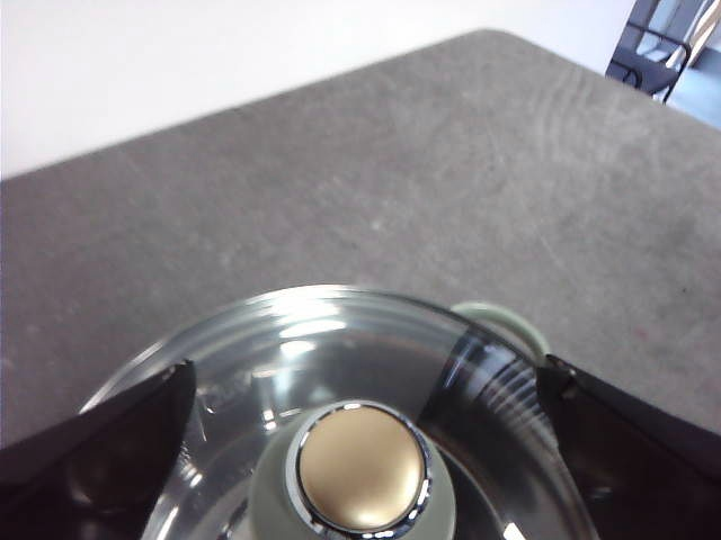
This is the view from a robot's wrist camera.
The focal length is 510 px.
> How far away from the viewer does the knob @ 363,470 sit in m?
0.161
> Camera-to-point 248,158 range in m?
0.591
> From the camera's point of view, which is nearer: point 506,28 or point 44,336?
point 44,336
> From where the camera stands, is point 677,162 or point 143,168 closer?
point 143,168
> Which has the larger depth value, point 246,394 or point 677,186?
point 677,186
> Distance, the knob @ 363,470 to point 677,162 in m?
0.671
